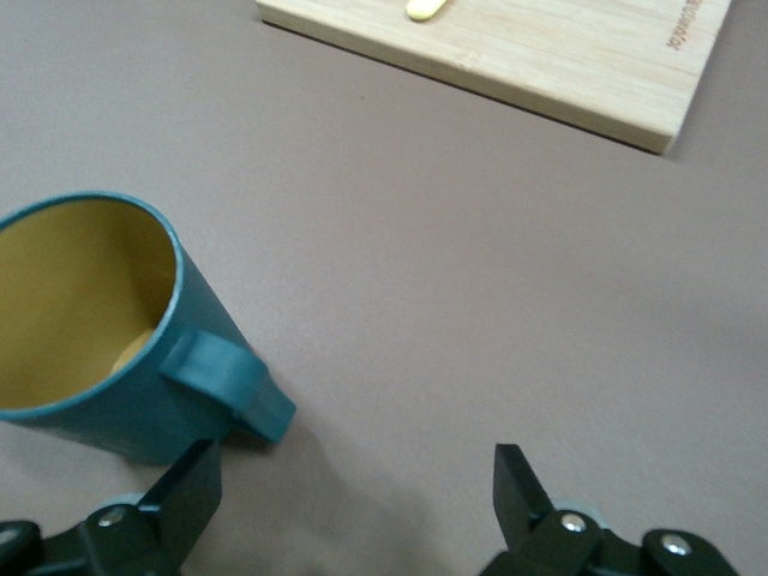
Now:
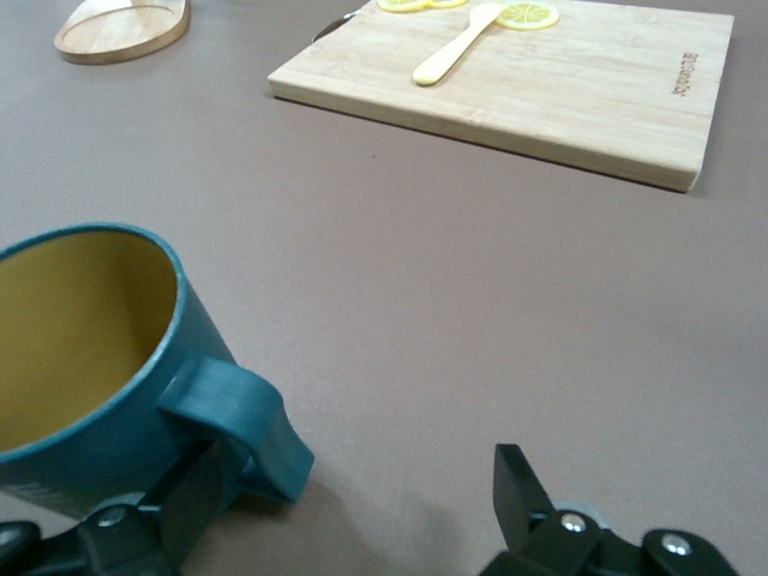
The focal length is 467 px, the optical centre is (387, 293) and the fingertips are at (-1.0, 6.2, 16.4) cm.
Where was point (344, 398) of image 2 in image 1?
[324, 340]
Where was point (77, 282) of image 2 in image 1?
[80, 239]
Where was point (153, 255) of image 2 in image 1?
[149, 223]
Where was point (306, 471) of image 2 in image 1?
[288, 418]
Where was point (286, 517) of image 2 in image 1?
[271, 454]
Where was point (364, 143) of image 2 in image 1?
[353, 81]
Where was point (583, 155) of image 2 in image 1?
[568, 110]
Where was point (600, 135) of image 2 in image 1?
[587, 89]
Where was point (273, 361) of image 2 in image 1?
[260, 303]
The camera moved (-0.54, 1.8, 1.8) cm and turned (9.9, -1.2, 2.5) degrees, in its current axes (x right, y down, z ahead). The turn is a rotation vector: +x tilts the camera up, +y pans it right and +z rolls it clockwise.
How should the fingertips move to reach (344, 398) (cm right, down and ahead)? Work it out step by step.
Same point in image 1: (324, 340)
Lens distortion: small
Corrected for the turn = (324, 340) rotated by (-9.9, 1.2, -2.5) degrees = (336, 426)
Disparity in y = 426 - 398 = 28 px
Pixels from centre = 426 - 293 = 133 px
Depth = (focal length * move down - pixels from centre * move ahead) / disparity = (467 * 1.8 - 133 * 1.8) / 28 = (840.6 - 239.4) / 28 = 601.2 / 28 = 21.5 cm
Right of the camera = (x - centre x) * depth / focal length = (344 - 387) * 21.5 / 467 = -2.0 cm
Down from the camera = (y - centre y) * depth / focal length = (398 - 293) * 21.5 / 467 = 4.8 cm
From the fingertips = (right, down, depth) - fingertips = (-2.0, 4.8, 21.5) - (-1.0, 6.2, 16.4) = (-1.0, -1.4, 5.1) cm
Is that point where the fingertips would close? no
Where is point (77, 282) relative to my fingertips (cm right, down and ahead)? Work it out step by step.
Same point in image 1: (80, 239)
Lens distortion: small
Corrected for the turn = (80, 239) rotated by (-9.9, 1.2, -2.5) degrees = (94, 333)
Disparity in y = 333 - 282 = 51 px
Pixels from centre = 333 - 293 = 40 px
Depth = (focal length * move down - pixels from centre * move ahead) / disparity = (467 * 1.8 - 40 * 1.8) / 51 = (840.6 - 72) / 51 = 768.6 / 51 = 15.1 cm
Right of the camera: about -10.2 cm
Down from the camera: about -0.3 cm
From the fingertips = (right, down, depth) - fingertips = (-10.2, -0.3, 15.1) - (-1.0, 6.2, 16.4) = (-9.2, -6.5, -1.3) cm
Is that point where the fingertips would close? no
